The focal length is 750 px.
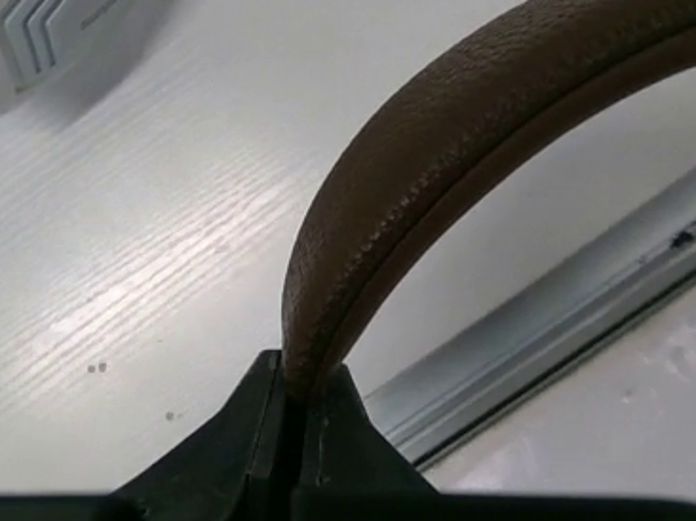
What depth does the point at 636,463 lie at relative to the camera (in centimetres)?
34.2

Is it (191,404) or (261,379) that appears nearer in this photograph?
(261,379)

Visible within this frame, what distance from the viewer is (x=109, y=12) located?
29.4cm

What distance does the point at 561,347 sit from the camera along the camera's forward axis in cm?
34.7

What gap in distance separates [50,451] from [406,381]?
171 millimetres

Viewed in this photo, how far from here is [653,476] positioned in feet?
1.12

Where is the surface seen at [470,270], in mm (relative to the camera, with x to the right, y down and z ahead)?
(56, 5, 343)

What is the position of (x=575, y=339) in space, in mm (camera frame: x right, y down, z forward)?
(105, 37, 347)

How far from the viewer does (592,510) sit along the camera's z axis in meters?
0.03

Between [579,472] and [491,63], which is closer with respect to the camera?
[491,63]

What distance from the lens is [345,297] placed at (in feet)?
0.35

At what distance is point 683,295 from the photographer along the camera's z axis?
343 mm

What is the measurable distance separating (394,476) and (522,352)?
0.27 metres

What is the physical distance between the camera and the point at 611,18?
101 mm

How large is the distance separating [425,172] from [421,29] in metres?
0.25

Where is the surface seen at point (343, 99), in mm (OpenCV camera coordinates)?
(-2, -72, 339)

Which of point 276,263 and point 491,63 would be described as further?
point 276,263

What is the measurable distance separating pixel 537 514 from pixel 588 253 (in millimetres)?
327

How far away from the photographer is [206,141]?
34.0 cm

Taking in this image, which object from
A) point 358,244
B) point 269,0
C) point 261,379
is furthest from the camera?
point 269,0

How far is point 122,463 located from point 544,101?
0.30 metres

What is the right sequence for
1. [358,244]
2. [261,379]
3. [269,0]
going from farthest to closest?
[269,0]
[261,379]
[358,244]

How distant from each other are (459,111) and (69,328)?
28.4 cm
